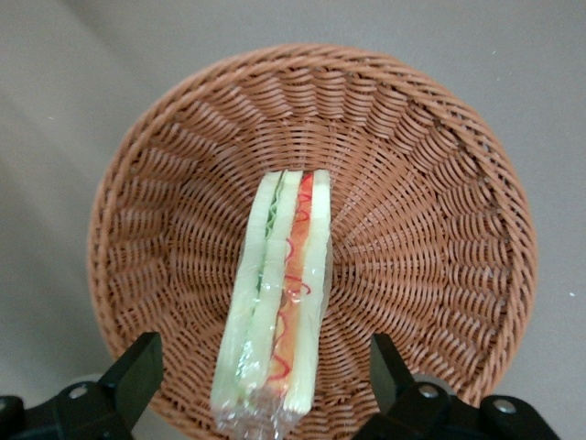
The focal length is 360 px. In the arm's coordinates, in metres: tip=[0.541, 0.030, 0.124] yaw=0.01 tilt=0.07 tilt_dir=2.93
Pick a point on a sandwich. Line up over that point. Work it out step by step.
Sandwich: pixel (279, 302)
Going straight down, the gripper lands at: (274, 321)
Gap right in the picture ≈ 0.001 m
Gap up in the picture ≈ 0.007 m
Picture right, in the arm's axes = (cos(yaw), sin(yaw)) = (cos(0.01), sin(0.01)) = (1.000, 0.010)
Picture up, in the arm's axes = (-sin(yaw), cos(yaw)) = (-0.010, 1.000)
Move = gap right × picture right + gap up × picture up = 0.001 × (1.000, 0.010) + 0.007 × (-0.010, 1.000) = (0.001, 0.007) m
New position = tip + move = (0.541, 0.030) + (0.001, 0.007) = (0.542, 0.037) m
Distance to move = √(0.001² + 0.007²) = 0.007 m
Lined up before the move (within 0.02 m)? 0.007 < 0.02, so yes
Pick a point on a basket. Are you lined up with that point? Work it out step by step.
Basket: pixel (439, 182)
Going straight down, the gripper lands at: (274, 321)
Gap right in the picture ≈ 0.109 m
Gap up in the picture ≈ 0.067 m
Picture right, in the arm's axes = (cos(yaw), sin(yaw)) = (cos(0.01), sin(0.01)) = (1.000, 0.010)
Picture up, in the arm's axes = (-sin(yaw), cos(yaw)) = (-0.010, 1.000)
Move = gap right × picture right + gap up × picture up = 0.109 × (1.000, 0.010) + 0.067 × (-0.010, 1.000) = (0.108, 0.068) m
New position = tip + move = (0.541, 0.030) + (0.108, 0.068) = (0.649, 0.098) m
Distance to move = √(0.108² + 0.068²) = 0.128 m
Lined up (within 0.02 m)? 0.128 ≥ 0.02, so no
